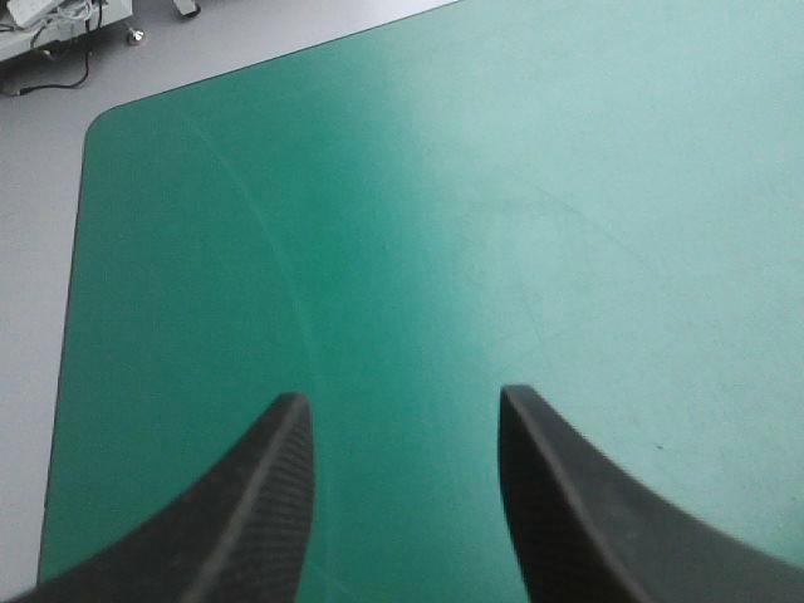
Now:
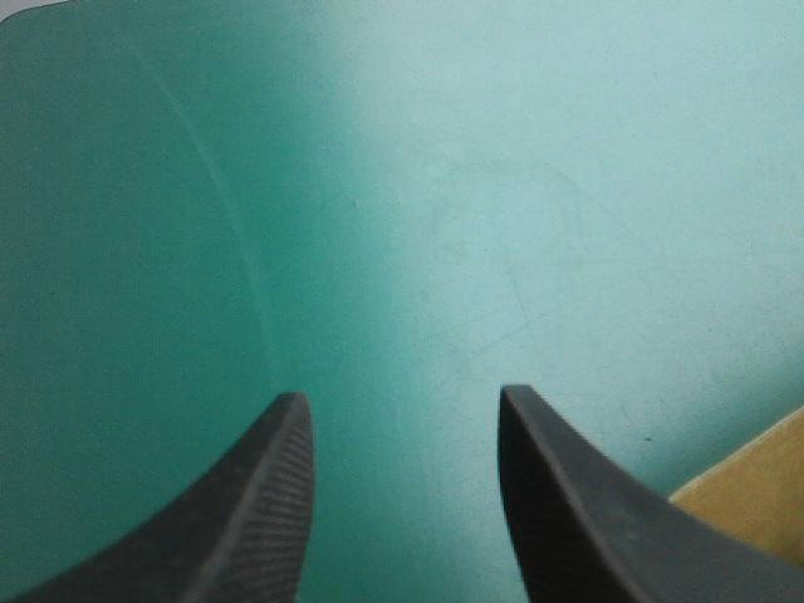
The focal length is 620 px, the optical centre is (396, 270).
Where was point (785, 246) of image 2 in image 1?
[788, 259]
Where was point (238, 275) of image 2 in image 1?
[287, 315]
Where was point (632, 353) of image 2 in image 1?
[641, 366]
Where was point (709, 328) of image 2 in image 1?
[714, 340]
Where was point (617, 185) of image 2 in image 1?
[623, 213]
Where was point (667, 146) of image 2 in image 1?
[670, 174]
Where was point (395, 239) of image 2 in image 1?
[421, 275]
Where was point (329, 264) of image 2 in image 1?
[364, 301]
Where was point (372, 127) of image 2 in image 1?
[399, 178]
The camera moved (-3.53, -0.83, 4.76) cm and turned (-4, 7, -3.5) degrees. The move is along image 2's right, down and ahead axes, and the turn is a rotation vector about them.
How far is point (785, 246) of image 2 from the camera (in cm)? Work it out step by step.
In image 1: (788, 259)
Lens distortion: small
Corrected for the turn = (788, 259) rotated by (4, -7, 3.5) degrees = (691, 238)
Disparity in x = 691 - 785 = -94 px
Pixels from centre = 691 - 396 = 295 px
Depth = (focal length * move right - pixels from centre * move ahead) / disparity = (620 * (-3.53) - 295 * 4.76) / (-94) = (-2188.6 - 1404.2) / (-94) = -3592.8 / (-94) = 38.2 cm
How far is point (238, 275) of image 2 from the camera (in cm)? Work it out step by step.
In image 1: (287, 315)
Lens distortion: small
Corrected for the turn = (287, 315) rotated by (4, -7, 3.5) degrees = (206, 263)
Disparity in x = 206 - 238 = -32 px
Pixels from centre = 206 - 396 = -190 px
Depth = (focal length * move right - pixels from centre * move ahead) / disparity = (620 * (-3.53) - (-190) * 4.76) / (-32) = (-2188.6 - (-904.4)) / (-32) = -1284.2 / (-32) = 40.1 cm
